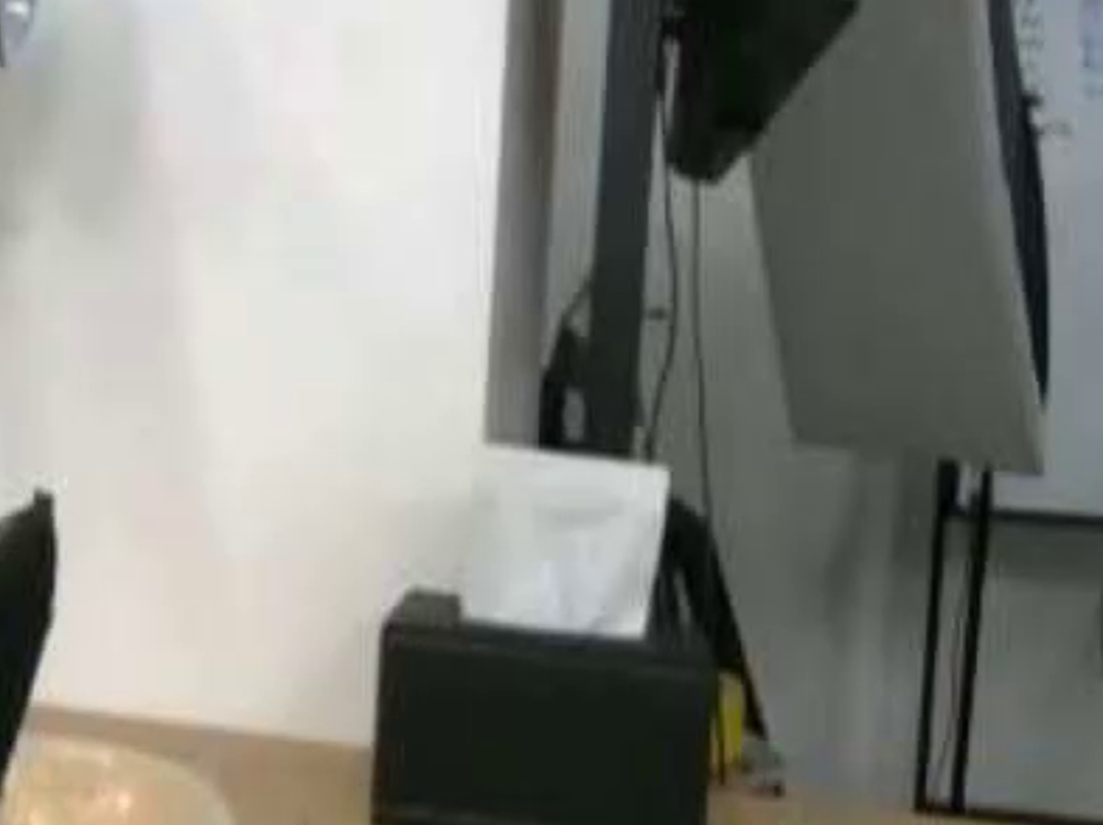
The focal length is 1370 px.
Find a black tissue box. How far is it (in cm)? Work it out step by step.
Location: (559, 742)
Edge pixels: (376, 706), (710, 747)
Apparent size = √((710 − 376)² + (747 − 706)²) = 337 px
Actual size ≈ 19.5 cm
Depth = focal length × actual size ÷ apparent size = 1370 × 19.5 ÷ 337 = 79.3 cm
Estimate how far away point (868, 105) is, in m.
1.894
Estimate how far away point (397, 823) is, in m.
0.808
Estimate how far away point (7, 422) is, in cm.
98.9
